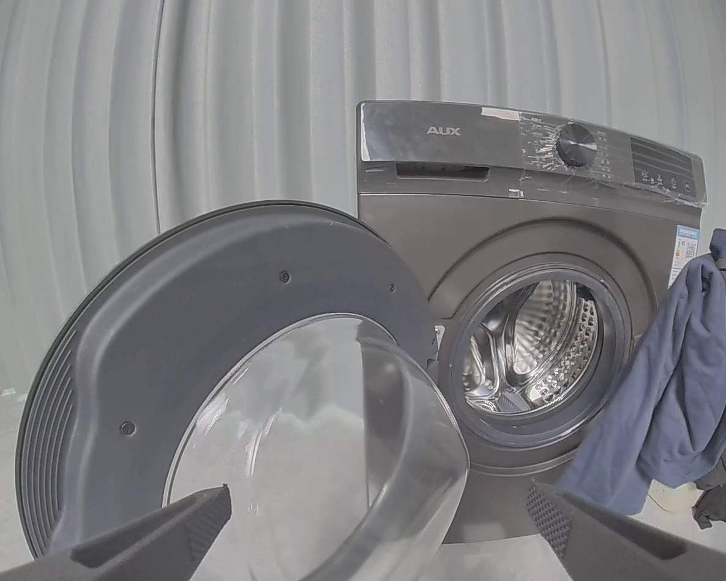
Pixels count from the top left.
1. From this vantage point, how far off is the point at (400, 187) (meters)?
0.407
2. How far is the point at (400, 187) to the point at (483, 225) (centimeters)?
12.2
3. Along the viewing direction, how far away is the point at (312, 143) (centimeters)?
88.8
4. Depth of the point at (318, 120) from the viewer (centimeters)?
86.9
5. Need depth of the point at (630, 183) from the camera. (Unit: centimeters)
37.1
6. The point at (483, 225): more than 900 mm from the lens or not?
Nope.
